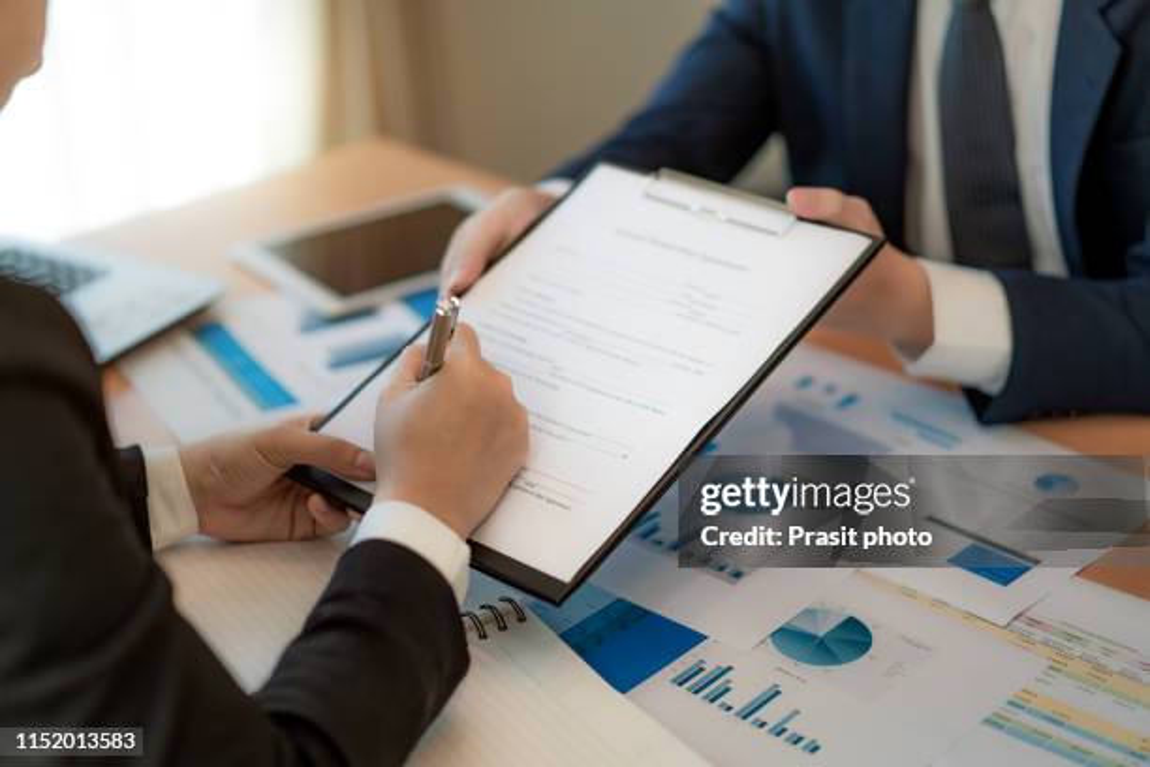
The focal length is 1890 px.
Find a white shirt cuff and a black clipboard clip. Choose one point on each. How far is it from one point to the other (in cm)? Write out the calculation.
White shirt cuff: at (966, 329), depth: about 111.1 cm
Black clipboard clip: at (720, 202), depth: about 107.1 cm
Gap in the image plane: about 16.4 cm
Depth gap = 111.1 - 107.1 = 4.0 cm
Straight-line distance = sqrt(gap in the image plane^2 + depth gap^2) = sqrt(16.4^2 + 4.0^2) = 16.9 cm
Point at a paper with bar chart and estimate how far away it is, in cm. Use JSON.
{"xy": [264, 361], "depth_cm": 123.0}
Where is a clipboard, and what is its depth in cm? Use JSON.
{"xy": [690, 203], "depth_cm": 107.8}
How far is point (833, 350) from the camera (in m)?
1.20
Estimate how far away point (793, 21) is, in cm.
137.1
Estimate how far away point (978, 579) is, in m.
0.98
